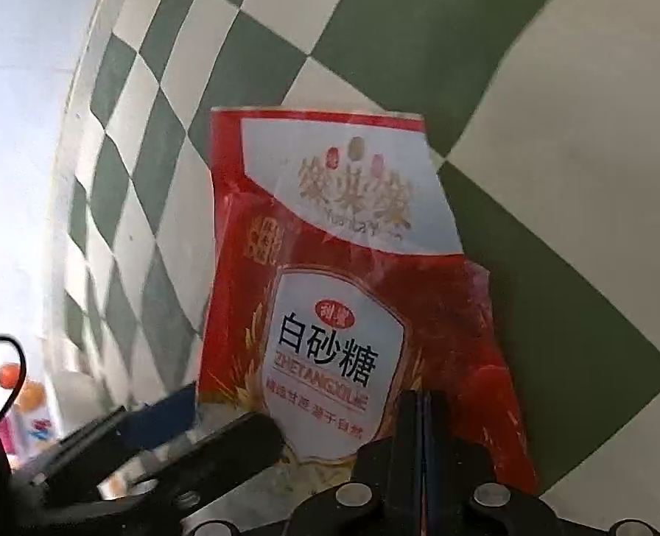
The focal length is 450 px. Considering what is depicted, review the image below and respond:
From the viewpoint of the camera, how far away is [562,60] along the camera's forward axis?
96 mm

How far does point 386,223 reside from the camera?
13.3cm

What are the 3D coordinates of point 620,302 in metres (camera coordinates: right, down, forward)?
(0.066, 0.008, 0.089)

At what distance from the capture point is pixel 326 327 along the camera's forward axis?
143mm

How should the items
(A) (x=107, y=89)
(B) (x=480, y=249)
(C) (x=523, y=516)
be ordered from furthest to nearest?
(A) (x=107, y=89), (B) (x=480, y=249), (C) (x=523, y=516)

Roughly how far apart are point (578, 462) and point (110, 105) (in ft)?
1.369

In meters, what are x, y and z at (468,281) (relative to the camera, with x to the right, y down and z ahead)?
(0.037, 0.004, 0.116)

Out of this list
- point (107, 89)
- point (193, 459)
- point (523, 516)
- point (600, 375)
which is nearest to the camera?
point (523, 516)

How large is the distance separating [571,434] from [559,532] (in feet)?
0.159

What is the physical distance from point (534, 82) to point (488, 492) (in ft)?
0.323

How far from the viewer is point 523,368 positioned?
107 millimetres

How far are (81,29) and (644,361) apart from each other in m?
0.459

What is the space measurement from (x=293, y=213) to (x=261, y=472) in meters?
0.094

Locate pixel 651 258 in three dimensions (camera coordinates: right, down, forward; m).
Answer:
(0.071, -0.003, 0.083)

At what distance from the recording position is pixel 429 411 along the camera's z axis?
0.102m

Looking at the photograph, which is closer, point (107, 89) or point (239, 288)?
point (239, 288)

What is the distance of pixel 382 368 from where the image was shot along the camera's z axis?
0.132 meters

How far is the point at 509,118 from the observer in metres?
0.108

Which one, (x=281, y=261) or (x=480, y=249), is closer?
(x=480, y=249)

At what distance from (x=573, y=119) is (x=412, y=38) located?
6.1 centimetres

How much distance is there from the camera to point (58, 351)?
0.529 meters

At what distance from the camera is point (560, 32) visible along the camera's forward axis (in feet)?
0.313

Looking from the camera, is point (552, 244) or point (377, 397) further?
point (377, 397)
